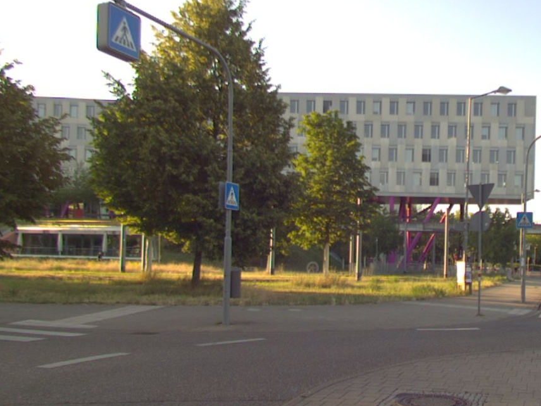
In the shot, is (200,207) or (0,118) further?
(0,118)

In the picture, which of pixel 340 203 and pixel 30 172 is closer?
pixel 30 172

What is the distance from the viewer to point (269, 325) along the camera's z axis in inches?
578

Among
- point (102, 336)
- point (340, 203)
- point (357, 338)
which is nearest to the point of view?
point (357, 338)

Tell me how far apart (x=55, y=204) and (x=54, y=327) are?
9268mm

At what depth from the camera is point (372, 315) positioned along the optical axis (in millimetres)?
16850

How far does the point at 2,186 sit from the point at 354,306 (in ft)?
40.6

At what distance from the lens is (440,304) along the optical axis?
803 inches

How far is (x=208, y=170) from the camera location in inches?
803

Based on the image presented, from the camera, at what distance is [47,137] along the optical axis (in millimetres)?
24688

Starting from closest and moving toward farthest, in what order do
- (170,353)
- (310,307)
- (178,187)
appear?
(170,353), (310,307), (178,187)

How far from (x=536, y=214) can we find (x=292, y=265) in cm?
5312

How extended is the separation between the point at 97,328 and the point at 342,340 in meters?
6.00

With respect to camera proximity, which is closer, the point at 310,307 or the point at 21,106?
the point at 310,307

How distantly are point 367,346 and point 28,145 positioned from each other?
15483mm

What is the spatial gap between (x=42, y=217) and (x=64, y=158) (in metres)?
2.31

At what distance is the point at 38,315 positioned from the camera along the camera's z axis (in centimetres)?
1688

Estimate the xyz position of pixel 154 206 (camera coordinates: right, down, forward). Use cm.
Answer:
(-371, 12, 2168)

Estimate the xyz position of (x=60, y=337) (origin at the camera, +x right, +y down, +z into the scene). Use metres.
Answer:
(-3.98, 2.55, 12.89)

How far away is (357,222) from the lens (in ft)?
102

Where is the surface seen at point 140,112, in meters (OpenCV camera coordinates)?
(-4.02, -2.76, 21.23)

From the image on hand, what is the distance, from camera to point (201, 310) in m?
17.5

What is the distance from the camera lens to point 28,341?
12271 mm
